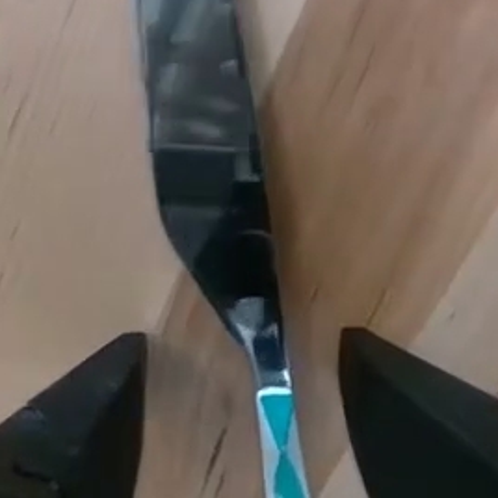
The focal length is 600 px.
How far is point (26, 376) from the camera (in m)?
0.10
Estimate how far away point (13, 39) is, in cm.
8.0
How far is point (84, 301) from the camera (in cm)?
9.2
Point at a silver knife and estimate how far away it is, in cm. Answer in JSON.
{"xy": [199, 119], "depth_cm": 8.1}
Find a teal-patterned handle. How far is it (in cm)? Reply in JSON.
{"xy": [279, 472], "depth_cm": 10.1}
